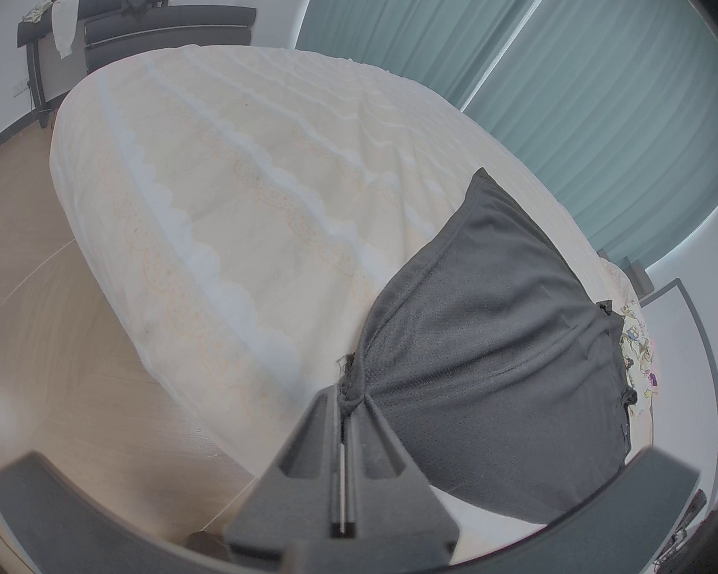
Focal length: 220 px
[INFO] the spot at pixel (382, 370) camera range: 0.100 meters
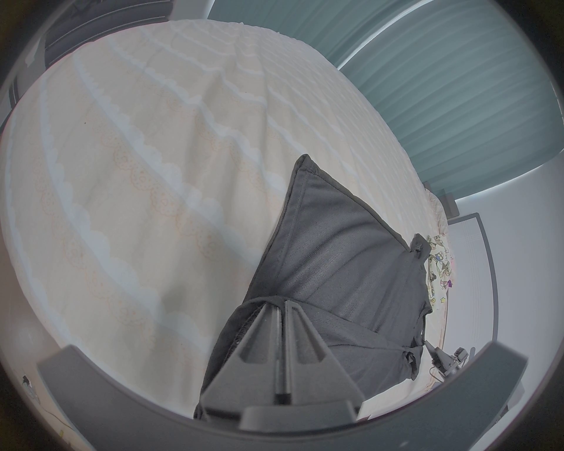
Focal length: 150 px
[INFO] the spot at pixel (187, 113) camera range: 0.119 meters
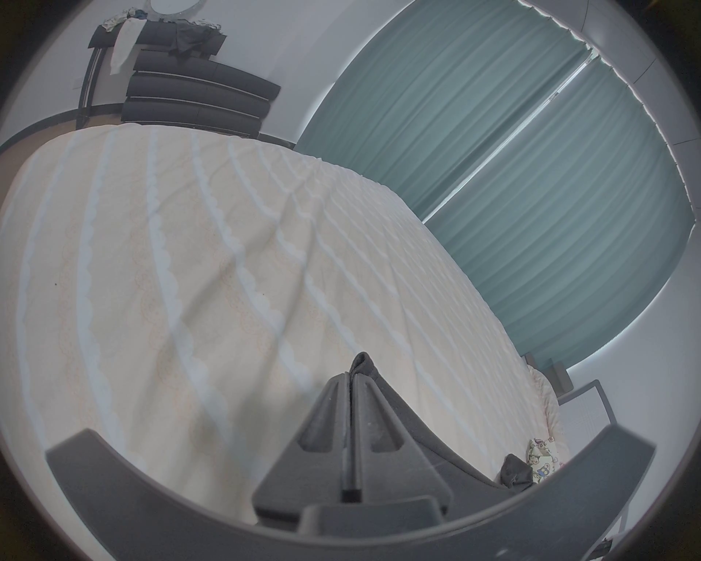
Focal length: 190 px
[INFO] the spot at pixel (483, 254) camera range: 1.196 meters
